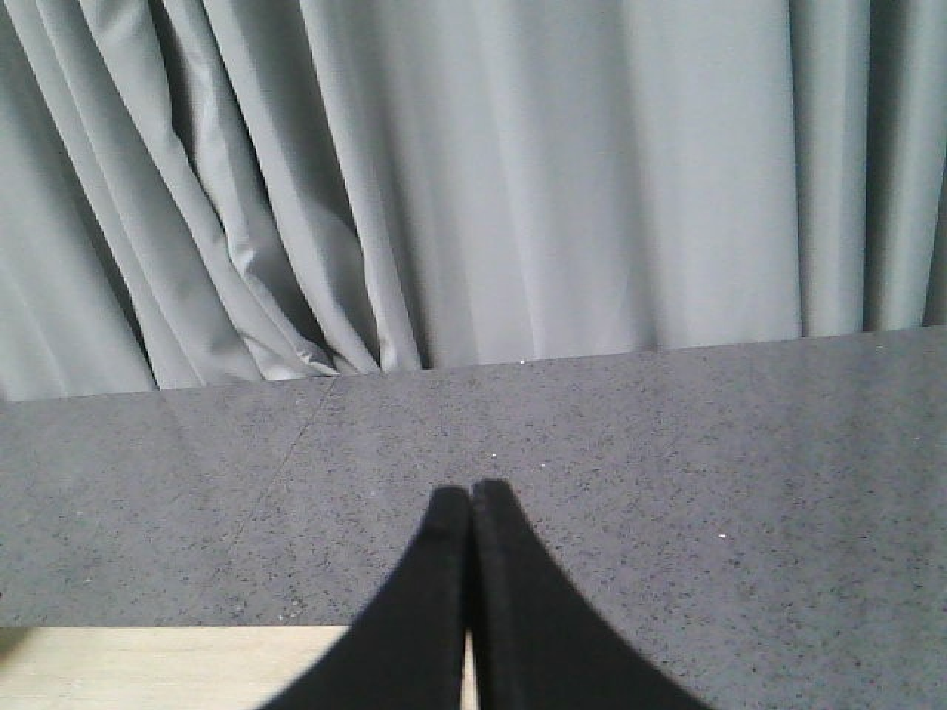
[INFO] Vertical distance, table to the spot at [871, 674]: 0.0 cm
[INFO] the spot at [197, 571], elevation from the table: 0.0 cm
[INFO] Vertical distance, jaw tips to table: 24.1 cm
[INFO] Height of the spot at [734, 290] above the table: 4.9 cm
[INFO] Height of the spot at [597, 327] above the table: 2.5 cm
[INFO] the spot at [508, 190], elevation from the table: 16.1 cm
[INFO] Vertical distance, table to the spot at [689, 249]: 8.9 cm
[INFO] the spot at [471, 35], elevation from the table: 28.6 cm
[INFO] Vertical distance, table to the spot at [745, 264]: 7.2 cm
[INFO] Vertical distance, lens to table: 32.0 cm
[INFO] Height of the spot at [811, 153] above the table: 15.8 cm
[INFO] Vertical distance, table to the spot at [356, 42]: 29.5 cm
